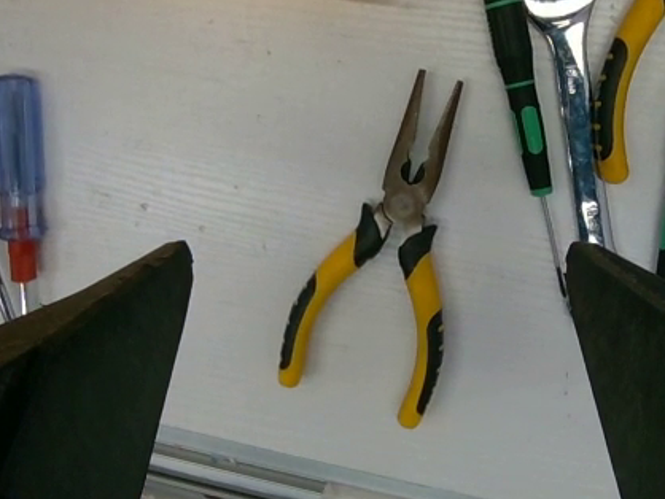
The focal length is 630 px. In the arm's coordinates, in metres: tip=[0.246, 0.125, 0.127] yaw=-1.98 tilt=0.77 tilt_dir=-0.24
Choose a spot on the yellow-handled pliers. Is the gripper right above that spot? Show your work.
Yellow-handled pliers: at (409, 189)
Spot straight below the gripper: (426, 191)
Error right in the image ≈ -0.007 m
Error up in the image ≈ 0.001 m
Image right, in the arm's axes = (cos(yaw), sin(yaw)) = (cos(-1.98), sin(-1.98)) = (-0.398, -0.917)
Image up, in the arm's axes = (-sin(yaw), cos(yaw)) = (0.917, -0.398)
Move = error right × image right + error up × image up = -0.007 × (-0.398, -0.917) + 0.001 × (0.917, -0.398) = (0.004, 0.006) m
Goal = tip + move = (0.246, 0.125) + (0.004, 0.006) = (0.250, 0.131) m
Distance to move = √(0.004² + 0.006²) = 0.007 m
Lined up (within 0.02 m)? 0.007 < 0.02, so yes
